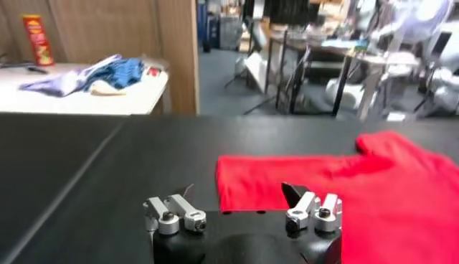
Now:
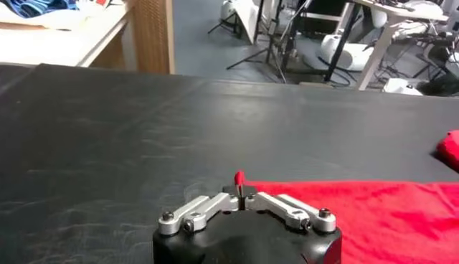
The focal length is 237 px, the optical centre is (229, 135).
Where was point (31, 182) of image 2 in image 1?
[144, 161]
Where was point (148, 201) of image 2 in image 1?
[195, 168]
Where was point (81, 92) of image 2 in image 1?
[155, 127]
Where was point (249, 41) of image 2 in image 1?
[260, 91]
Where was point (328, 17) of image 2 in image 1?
[331, 66]
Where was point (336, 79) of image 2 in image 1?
[342, 117]
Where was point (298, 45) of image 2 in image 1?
[306, 91]
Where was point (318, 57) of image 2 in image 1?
[324, 100]
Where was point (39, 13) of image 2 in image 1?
[123, 87]
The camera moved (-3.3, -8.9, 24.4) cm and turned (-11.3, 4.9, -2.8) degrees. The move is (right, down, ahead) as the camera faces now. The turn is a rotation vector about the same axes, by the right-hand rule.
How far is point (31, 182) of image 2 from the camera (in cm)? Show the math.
Match in image 1: (144, 161)
Lens distortion: small
Without the rotation = (144, 161) rotated by (11.3, -4.9, 2.8) degrees = (120, 109)
Disparity in x = 120 - 31 = 89 px
Pixels from centre = 120 - 229 = -109 px
Depth = (focal length * move right - pixels from centre * move ahead) / disparity = (237 * (-3.3) - (-109) * 24.4) / 89 = (-782.1 - (-2659.6)) / 89 = 1877.5 / 89 = 21.1 cm
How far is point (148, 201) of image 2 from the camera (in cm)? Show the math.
Match in image 1: (195, 168)
Lens distortion: small
Without the rotation = (195, 168) rotated by (11.3, -4.9, 2.8) degrees = (174, 119)
Disparity in y = 119 - 201 = -82 px
Pixels from centre = 119 - 135 = -16 px
Depth = (focal length * move down - pixels from centre * move ahead) / disparity = (237 * (-8.9) - (-16) * 24.4) / (-82) = (-2109.3 - (-390.4)) / (-82) = -1718.9 / (-82) = 21.0 cm
